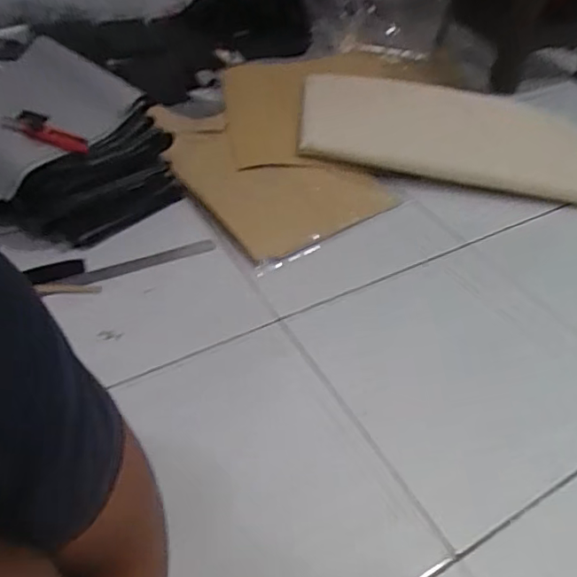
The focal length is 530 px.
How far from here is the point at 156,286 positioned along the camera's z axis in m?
0.87

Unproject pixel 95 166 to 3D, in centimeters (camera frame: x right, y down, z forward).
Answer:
(-31.7, -20.1, 87.5)

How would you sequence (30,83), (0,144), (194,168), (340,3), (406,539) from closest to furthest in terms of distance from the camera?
1. (406,539)
2. (0,144)
3. (30,83)
4. (194,168)
5. (340,3)

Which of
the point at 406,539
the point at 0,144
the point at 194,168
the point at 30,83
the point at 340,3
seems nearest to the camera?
the point at 406,539

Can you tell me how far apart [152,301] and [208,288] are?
0.09m

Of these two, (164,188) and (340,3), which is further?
(340,3)

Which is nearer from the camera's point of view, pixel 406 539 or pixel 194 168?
pixel 406 539

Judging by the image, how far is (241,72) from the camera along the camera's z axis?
4.376 feet

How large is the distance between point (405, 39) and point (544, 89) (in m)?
0.48

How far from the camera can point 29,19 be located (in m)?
1.31

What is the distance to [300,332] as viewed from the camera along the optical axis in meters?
0.79

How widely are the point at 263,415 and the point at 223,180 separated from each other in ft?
1.75

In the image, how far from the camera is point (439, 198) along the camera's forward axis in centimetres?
103.8

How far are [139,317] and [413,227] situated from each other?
1.738ft

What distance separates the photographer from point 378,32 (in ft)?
4.86

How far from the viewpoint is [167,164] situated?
957mm

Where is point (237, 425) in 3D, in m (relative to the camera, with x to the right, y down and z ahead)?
(-0.067, 0.180, 0.698)

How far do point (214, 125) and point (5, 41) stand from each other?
51.2 centimetres

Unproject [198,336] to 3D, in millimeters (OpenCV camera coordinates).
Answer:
(-133, 71, 795)

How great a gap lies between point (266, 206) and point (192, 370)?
1.336 feet

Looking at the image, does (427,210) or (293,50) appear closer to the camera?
(427,210)

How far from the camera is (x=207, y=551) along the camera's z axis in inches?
22.87

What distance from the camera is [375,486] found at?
2.104ft
